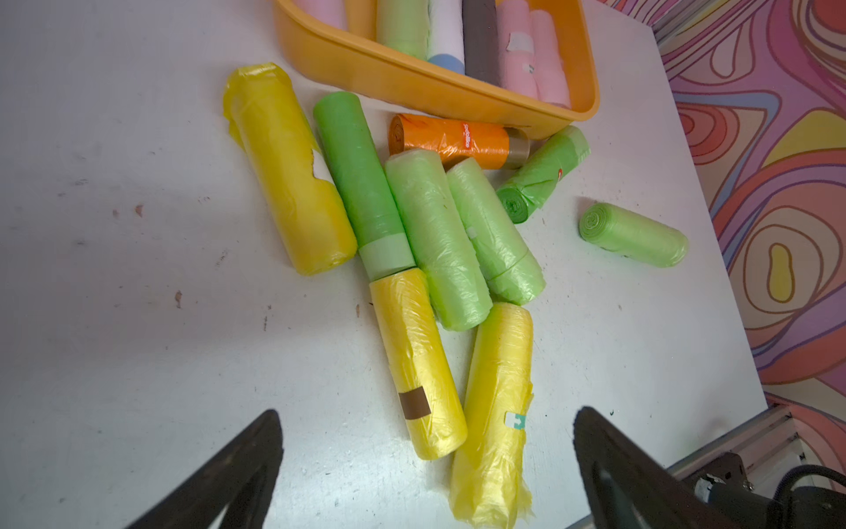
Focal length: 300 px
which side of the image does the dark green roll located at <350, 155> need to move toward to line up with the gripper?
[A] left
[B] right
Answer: B
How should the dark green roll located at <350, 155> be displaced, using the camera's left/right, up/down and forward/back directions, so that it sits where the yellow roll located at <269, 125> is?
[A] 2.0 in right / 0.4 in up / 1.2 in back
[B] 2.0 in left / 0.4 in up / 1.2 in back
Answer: B
